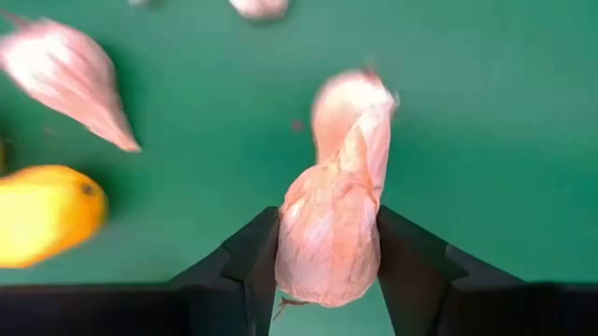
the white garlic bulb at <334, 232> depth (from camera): 94 mm
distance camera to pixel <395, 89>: 163 mm
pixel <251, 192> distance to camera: 185 mm
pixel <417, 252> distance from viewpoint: 74 mm
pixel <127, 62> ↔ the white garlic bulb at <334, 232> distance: 160 mm
